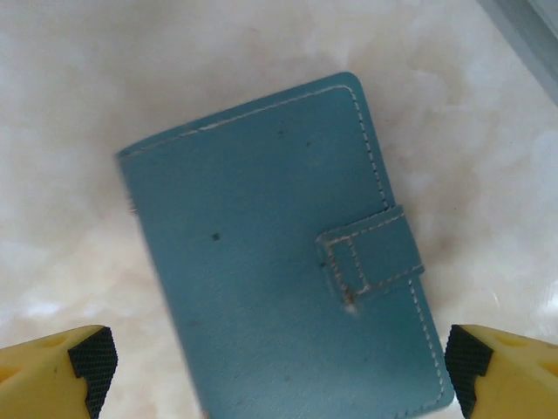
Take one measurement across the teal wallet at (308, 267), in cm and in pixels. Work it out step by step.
Physical size: about 7.4 cm
Edge pixels: (172, 314), (412, 232)
Size in pixels = sqrt((412 - 172)^2 + (314 - 232)^2) = 254 px
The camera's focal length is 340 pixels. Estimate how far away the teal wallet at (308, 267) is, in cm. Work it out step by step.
Depth = focal length * physical size / size in pixels = 340 * 7.4 / 254 = 9.9 cm
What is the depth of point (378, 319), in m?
0.10
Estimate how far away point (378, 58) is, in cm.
10.6
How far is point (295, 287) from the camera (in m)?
0.10
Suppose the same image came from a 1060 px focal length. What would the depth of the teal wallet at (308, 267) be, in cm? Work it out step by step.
Depth = focal length * physical size / size in pixels = 1060 * 7.4 / 254 = 30.9 cm
